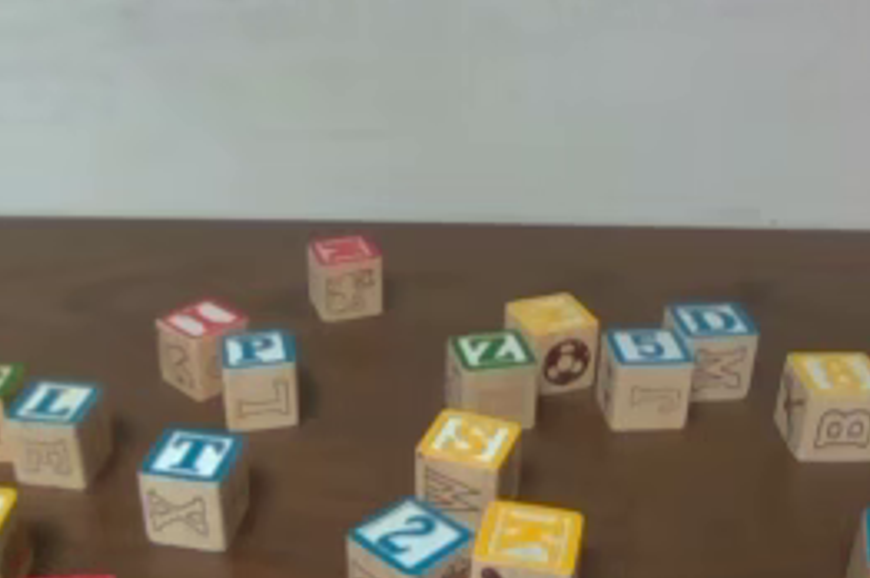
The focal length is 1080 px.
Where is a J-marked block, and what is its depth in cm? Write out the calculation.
Position in the image: (410, 549)
Opposite edges: (350, 573), (466, 573)
Size in the image = 466 − 350 = 116 px
Real size ≈ 3.5 cm
Distance from the camera = focal length × real size ÷ size in the image = 1080 × 3.5 ÷ 116 = 32.6 cm
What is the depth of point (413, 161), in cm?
59.7
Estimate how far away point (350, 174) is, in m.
0.61
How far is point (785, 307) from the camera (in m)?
0.51
